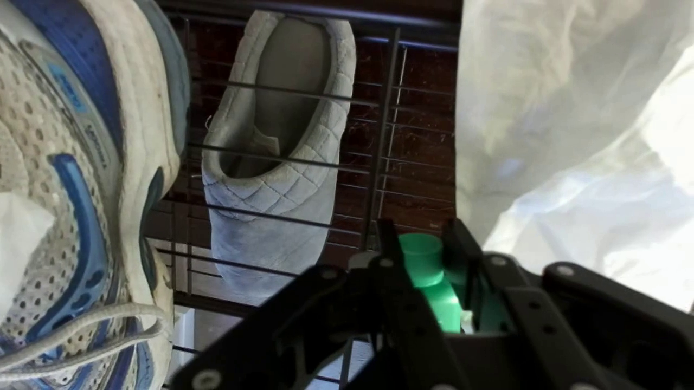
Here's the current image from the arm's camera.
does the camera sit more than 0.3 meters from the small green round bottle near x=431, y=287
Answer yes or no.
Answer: No
